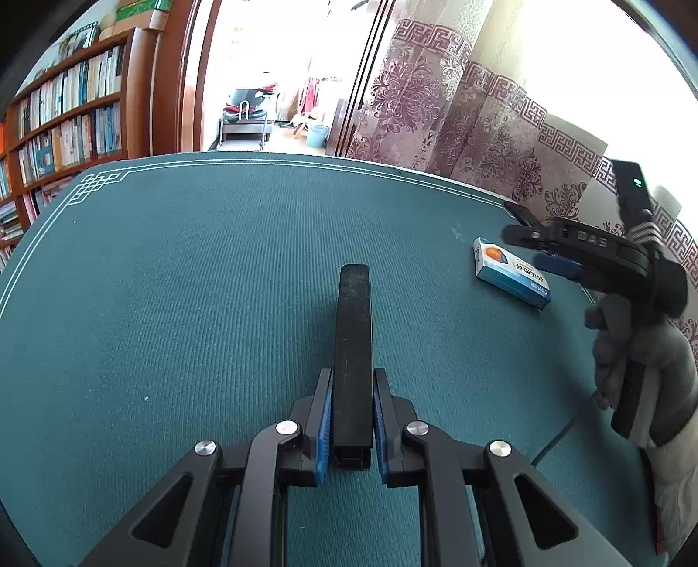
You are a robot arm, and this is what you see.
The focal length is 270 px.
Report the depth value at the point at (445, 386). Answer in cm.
14.8 cm.
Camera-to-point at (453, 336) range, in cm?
17.4 cm.
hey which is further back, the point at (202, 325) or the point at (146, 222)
The point at (146, 222).
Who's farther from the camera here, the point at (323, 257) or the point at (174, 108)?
The point at (174, 108).
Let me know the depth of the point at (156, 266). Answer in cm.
14.4 cm.
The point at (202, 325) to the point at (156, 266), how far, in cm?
6.3 cm.
